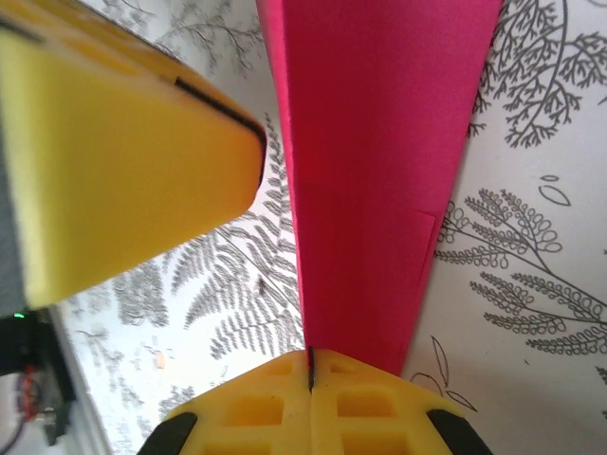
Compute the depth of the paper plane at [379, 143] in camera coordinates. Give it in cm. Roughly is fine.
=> ~9 cm
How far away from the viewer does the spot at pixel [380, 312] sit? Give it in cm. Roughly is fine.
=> ~9 cm
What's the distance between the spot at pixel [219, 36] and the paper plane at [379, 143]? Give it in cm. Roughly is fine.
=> ~9 cm
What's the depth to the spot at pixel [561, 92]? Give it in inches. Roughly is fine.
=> ~3 in
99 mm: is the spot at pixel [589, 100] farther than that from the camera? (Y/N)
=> N
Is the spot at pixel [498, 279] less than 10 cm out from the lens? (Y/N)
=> Y
